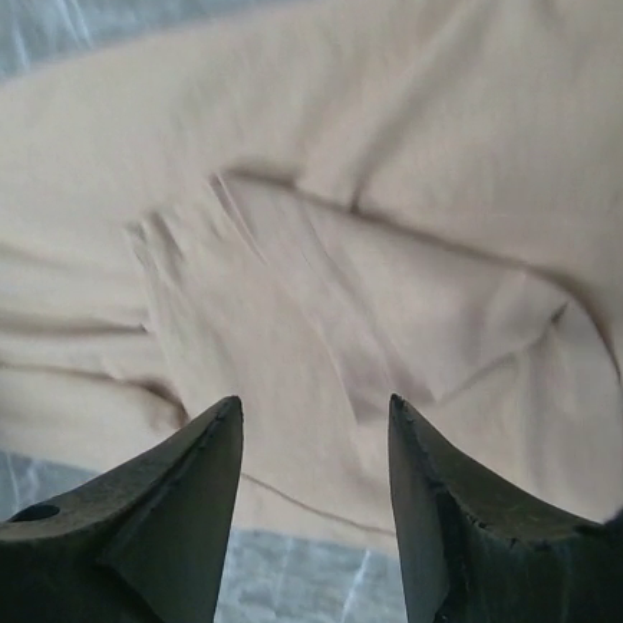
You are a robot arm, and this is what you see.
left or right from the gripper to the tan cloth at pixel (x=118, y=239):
left
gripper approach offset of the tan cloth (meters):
0.127
